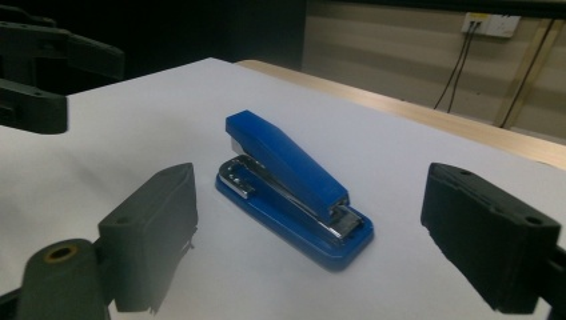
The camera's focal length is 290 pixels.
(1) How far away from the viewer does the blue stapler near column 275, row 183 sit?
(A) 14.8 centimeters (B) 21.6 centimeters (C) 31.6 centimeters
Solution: B
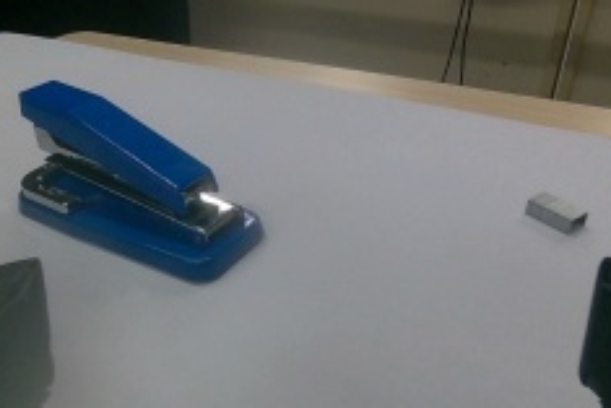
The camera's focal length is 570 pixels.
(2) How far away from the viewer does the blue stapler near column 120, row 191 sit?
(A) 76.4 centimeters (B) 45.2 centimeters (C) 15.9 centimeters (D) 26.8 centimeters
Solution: D
